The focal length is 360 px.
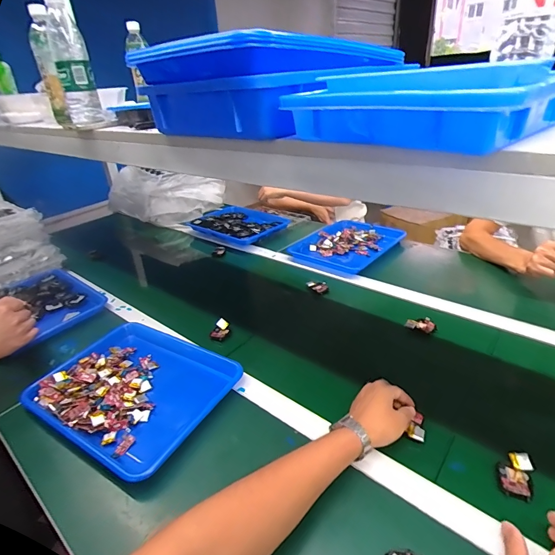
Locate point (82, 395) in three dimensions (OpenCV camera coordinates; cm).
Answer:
(-33.9, 20.4, 62.4)

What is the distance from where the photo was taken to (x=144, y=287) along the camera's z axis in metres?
1.484

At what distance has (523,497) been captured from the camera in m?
0.437

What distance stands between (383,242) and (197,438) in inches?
31.84

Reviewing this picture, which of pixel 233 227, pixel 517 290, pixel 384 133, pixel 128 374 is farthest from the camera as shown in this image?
pixel 233 227

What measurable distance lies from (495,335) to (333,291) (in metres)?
0.349

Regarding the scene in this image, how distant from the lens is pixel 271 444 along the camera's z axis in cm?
54.9

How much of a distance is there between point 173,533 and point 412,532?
0.265 meters

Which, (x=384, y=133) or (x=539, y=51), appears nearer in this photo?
(x=384, y=133)

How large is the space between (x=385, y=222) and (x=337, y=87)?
217.6 centimetres

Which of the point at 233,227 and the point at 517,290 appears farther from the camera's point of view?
the point at 233,227

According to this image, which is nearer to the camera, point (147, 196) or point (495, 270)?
point (495, 270)

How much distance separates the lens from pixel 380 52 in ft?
1.633

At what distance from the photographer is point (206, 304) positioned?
1741 millimetres

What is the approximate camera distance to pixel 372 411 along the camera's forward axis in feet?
1.613

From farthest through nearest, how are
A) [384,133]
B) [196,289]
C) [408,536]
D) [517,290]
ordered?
1. [196,289]
2. [517,290]
3. [408,536]
4. [384,133]

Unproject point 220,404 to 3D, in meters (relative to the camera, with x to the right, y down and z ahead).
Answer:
(-0.092, 0.204, 0.577)

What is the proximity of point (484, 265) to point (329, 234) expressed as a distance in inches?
17.07

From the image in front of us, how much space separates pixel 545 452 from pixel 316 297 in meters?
0.554

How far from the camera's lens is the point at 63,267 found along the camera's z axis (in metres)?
1.093

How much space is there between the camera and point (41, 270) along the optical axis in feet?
3.338

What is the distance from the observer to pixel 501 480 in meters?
0.457

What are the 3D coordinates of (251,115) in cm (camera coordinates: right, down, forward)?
(-2.7, -17.0, 37.8)
